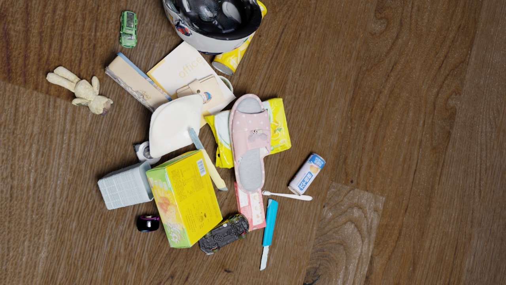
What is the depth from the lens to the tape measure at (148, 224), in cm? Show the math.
Edge pixels: (136, 223), (159, 223)
Physical span across the line of sight ≈ 6.1 cm
Span in pixels = 159 − 136 = 23 px
Focal length ≈ 360 px
Depth = focal length × physical span ÷ span in pixels = 360 × 6.1 ÷ 23 = 95.5 cm
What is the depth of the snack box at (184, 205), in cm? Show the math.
Edge pixels: (169, 159), (197, 242)
Physical span across the line of sight ≈ 22.5 cm
Span in pixels = √((197 − 169)² + (242 − 159)²) = 88 px
Depth = focal length × physical span ÷ span in pixels = 360 × 22.5 ÷ 88 = 92.0 cm
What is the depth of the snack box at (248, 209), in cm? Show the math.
Edge pixels: (234, 181), (265, 226)
Physical span across the line of sight ≈ 16.2 cm
Span in pixels = √((265 − 234)² + (226 − 181)²) = 55 px
Depth = focal length × physical span ÷ span in pixels = 360 × 16.2 ÷ 55 = 106.0 cm
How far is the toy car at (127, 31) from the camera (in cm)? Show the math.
Edge pixels: (129, 11), (127, 48)
Physical span across the line of sight ≈ 9.4 cm
Span in pixels = √((129 − 127)² + (48 − 11)²) = 37 px
Depth = focal length × physical span ÷ span in pixels = 360 × 9.4 ÷ 37 = 91.5 cm
